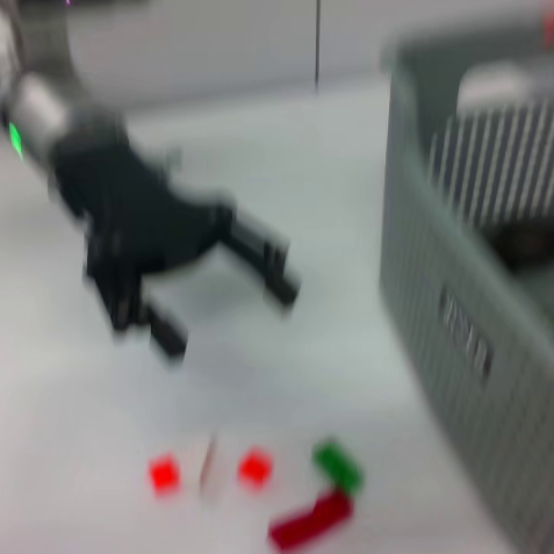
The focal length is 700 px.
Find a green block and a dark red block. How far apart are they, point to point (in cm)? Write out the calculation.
Green block: pixel (332, 460), depth ≈ 40.1 cm
Dark red block: pixel (294, 531), depth ≈ 37.3 cm
Gap in the image plane ≈ 3.8 cm
Depth gap = 40.1 − 37.3 = 2.8 cm
Total distance = √(gap in the image plane² + depth gap²) = √(3.8² + 2.8²) = 4.7 cm
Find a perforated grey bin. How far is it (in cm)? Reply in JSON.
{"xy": [526, 417], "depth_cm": 31.8}
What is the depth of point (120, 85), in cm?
74.8
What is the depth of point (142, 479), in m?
0.402
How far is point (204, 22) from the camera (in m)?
0.721
